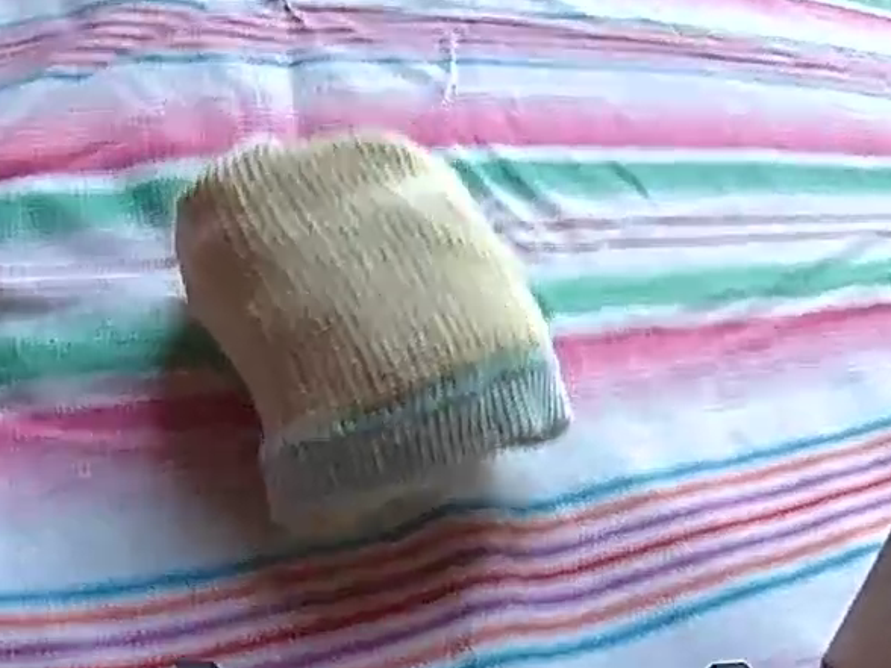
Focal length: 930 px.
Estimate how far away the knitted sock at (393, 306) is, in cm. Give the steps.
Real size ~ 5.5 cm
Endpoints: (234, 370), (515, 257)
Size in the image = sqrt((515 - 234)**2 + (370 - 257)**2) = 303 px
Depth = focal length * real size / size in the image = 930 * 5.5 / 303 = 16.9 cm
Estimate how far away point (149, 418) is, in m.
0.168
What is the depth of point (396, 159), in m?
0.169
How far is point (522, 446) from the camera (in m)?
0.175
